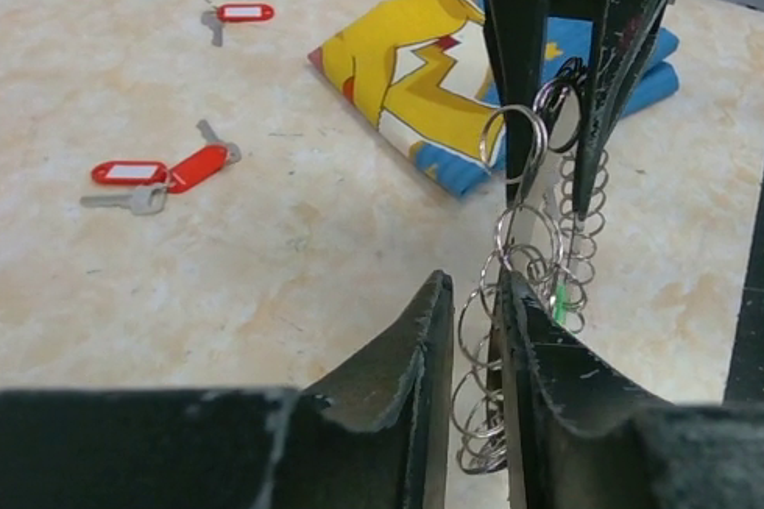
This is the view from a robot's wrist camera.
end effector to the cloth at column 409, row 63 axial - 30.4 cm.
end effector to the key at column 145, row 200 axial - 17.2 cm.
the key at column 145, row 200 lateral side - Left.
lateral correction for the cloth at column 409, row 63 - 5.4 cm left.
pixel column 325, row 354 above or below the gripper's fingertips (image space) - Below.
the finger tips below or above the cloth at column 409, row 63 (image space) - Below.
